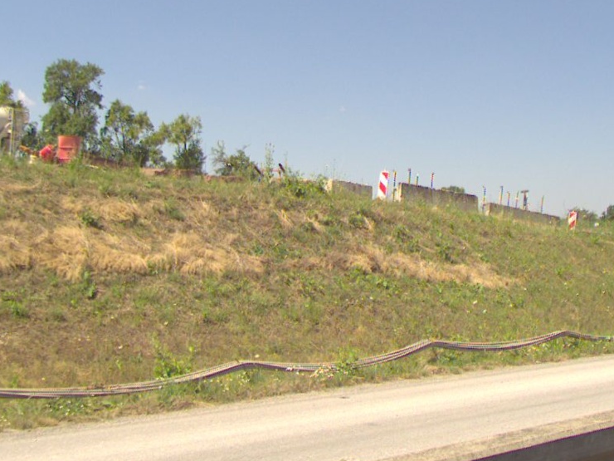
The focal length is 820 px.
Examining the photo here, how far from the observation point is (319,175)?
2310 cm

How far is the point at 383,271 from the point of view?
19.4 meters

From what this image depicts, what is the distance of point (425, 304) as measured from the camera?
708 inches

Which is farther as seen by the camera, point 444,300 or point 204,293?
point 444,300

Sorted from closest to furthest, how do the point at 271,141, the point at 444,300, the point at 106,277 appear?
the point at 106,277
the point at 444,300
the point at 271,141

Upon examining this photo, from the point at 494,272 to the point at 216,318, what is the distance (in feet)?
35.0

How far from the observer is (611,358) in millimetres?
13334

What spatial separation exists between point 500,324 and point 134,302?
8.37 meters

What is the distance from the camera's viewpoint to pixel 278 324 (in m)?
15.0

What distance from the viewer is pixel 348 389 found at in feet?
33.2

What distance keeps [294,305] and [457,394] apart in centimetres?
657

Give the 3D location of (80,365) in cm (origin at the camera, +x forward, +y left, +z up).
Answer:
(1136, 316, -180)

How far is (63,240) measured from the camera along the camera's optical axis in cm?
1478

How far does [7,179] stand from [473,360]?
9.78 m

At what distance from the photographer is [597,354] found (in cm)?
1451

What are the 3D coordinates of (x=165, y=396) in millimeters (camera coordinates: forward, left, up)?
(9262, 1606, -1819)

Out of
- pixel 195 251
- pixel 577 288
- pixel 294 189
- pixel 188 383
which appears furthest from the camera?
pixel 577 288

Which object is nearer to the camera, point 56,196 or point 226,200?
point 56,196

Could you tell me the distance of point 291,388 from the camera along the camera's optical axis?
33.8 feet

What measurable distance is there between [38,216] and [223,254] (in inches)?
147

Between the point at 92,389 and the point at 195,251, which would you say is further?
the point at 195,251

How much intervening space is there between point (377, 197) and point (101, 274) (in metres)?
11.8

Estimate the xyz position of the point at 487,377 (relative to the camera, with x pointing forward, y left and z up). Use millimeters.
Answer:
(10962, -2395, -1875)
